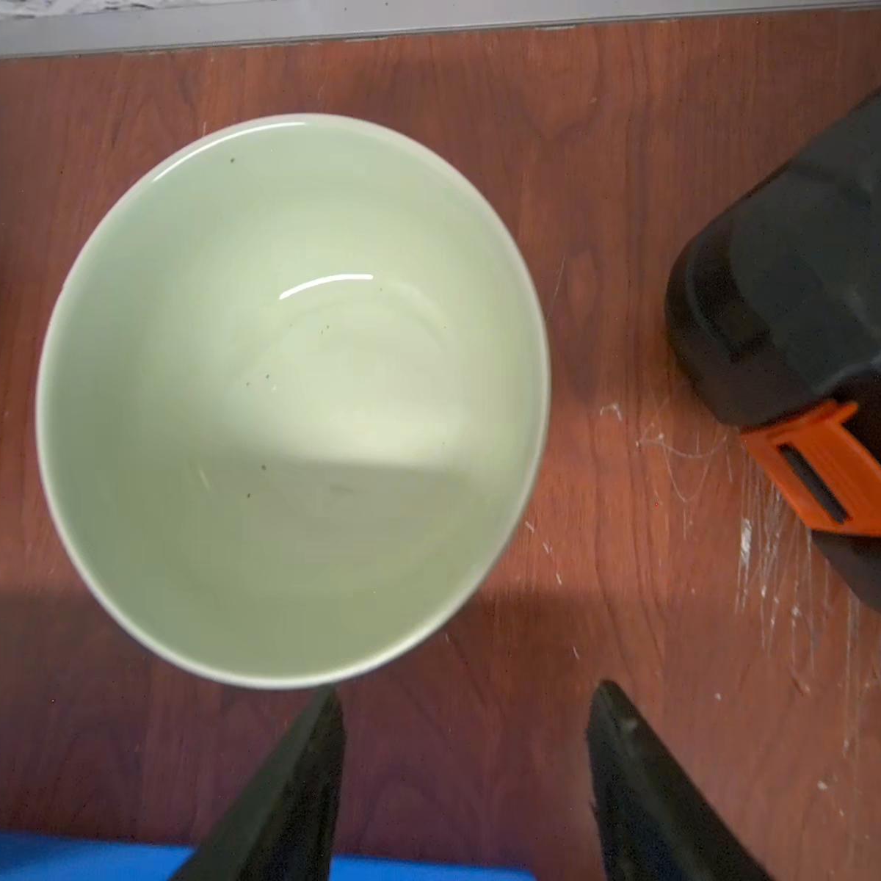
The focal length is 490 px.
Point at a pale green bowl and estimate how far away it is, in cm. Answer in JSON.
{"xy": [293, 397], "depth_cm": 20.6}
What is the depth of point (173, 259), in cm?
17.8
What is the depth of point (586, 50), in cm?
21.3
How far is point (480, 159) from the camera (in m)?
0.214
